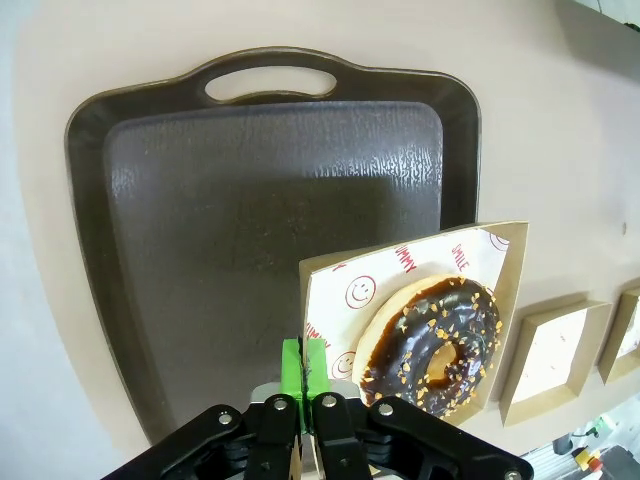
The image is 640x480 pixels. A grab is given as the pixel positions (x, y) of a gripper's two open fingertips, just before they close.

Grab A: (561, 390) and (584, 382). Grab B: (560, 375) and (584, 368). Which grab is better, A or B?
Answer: B

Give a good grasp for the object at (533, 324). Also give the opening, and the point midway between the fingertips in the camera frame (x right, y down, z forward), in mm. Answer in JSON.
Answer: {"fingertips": [[483, 404], [523, 380]], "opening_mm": 57, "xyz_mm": [220, 168, 356]}

